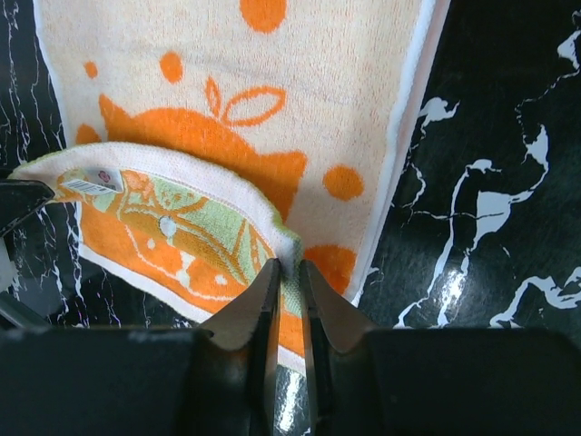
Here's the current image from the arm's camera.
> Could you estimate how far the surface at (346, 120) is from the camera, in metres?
0.163 metres.
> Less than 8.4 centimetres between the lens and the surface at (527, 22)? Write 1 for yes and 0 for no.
0
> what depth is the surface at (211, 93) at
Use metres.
0.190 metres.
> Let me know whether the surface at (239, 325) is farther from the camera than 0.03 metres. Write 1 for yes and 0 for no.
1
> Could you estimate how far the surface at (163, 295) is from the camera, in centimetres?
26.6 centimetres.
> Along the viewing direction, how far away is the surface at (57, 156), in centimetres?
22.6 centimetres.
